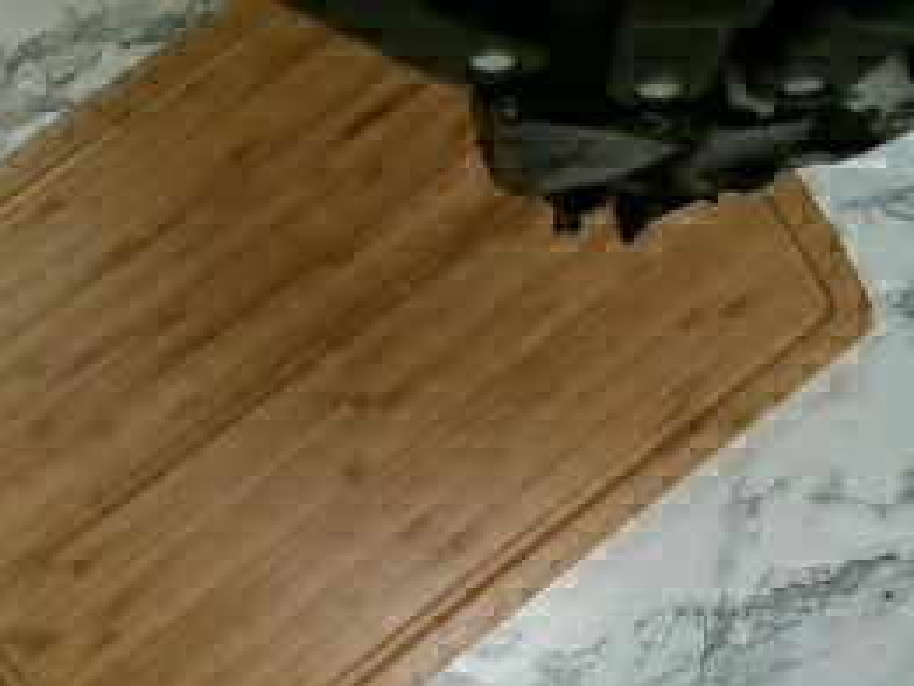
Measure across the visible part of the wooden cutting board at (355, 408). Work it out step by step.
Physical size ≈ 29.2 cm
Edge pixels: (105, 92), (513, 608)
Size in pixels = √((513 − 105)² + (608 − 92)²) = 658 px
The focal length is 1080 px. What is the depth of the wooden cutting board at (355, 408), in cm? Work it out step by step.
Distance from the camera = focal length × physical size / size in pixels = 1080 × 29.2 / 658 = 47.9 cm
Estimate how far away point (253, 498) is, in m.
0.46
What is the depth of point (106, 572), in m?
0.45
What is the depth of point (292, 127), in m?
0.48
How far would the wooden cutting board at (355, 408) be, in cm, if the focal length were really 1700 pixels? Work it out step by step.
Distance from the camera = focal length × physical size / size in pixels = 1700 × 29.2 / 658 = 75.4 cm
